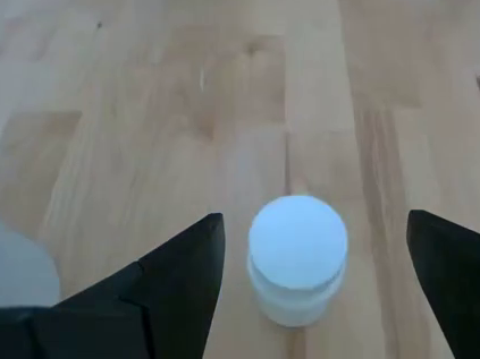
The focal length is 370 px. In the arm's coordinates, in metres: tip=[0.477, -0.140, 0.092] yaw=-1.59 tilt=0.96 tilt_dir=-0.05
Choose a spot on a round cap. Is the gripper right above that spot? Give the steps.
Round cap: pixel (297, 233)
Going straight down, the gripper lands at: (306, 250)
Error right in the picture: about -0.003 m
Error up in the picture: about 0.006 m
Picture right, in the arm's axes = (cos(yaw), sin(yaw)) = (cos(-1.59), sin(-1.59)) = (-0.019, -1.000)
Picture up, in the arm's axes = (-sin(yaw), cos(yaw)) = (1.000, -0.019)
Move = error right * picture right + error up * picture up = -0.003 * (-0.019, -1.000) + 0.006 * (1.000, -0.019) = (0.006, 0.003) m
Target = tip + move = (0.477, -0.140) + (0.006, 0.003) = (0.483, -0.137) m
Distance to move = sqrt(0.006^2 + 0.003^2) = 0.007 m
Lined up (within 0.02 m)? 0.007 < 0.02, so yes
